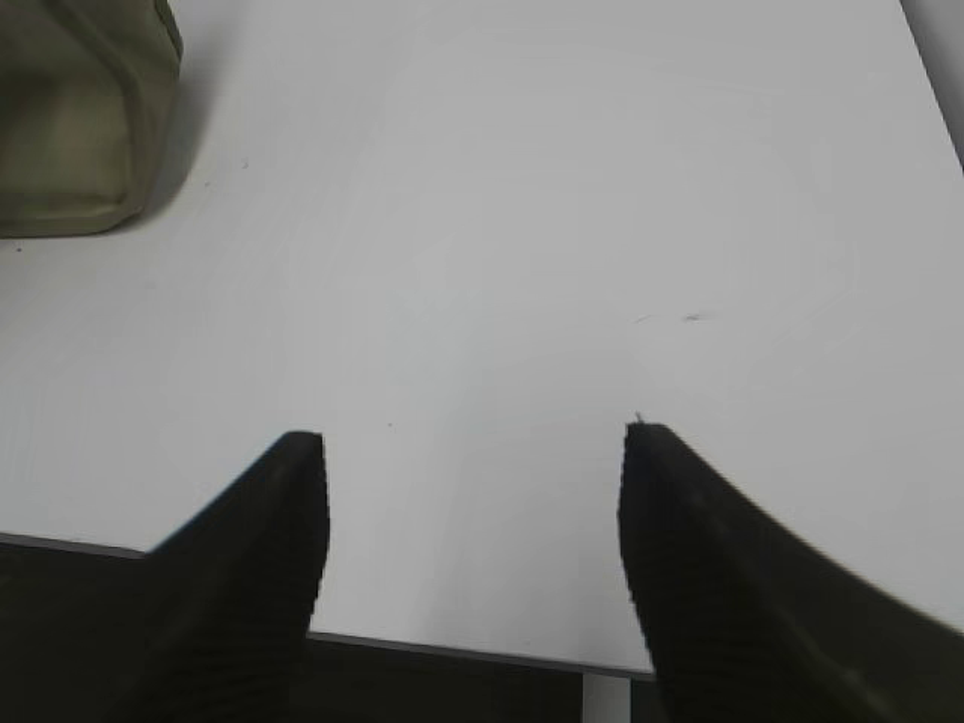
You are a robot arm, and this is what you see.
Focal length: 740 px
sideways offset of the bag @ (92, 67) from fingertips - 18.1 cm left
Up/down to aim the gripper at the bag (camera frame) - Up
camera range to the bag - 36.1 cm
